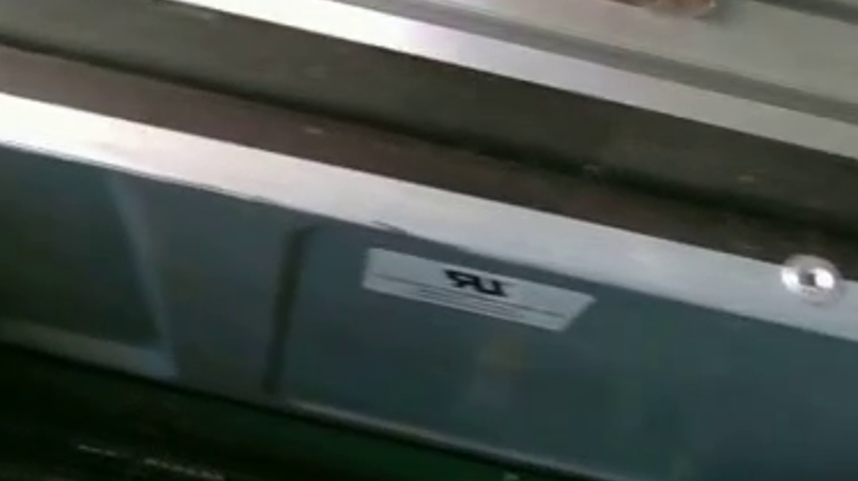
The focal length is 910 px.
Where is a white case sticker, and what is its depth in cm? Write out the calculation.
Pixel: (394, 275)
Edge pixels: (367, 267), (581, 314)
Size in the image = sqrt((581 - 367)^2 + (314 - 267)^2) = 219 px
True size: about 3.1 cm
Depth = focal length * true size / size in the image = 910 * 3.1 / 219 = 12.9 cm
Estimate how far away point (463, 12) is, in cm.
29.7
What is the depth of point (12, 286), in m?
0.192
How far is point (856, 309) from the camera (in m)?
0.086
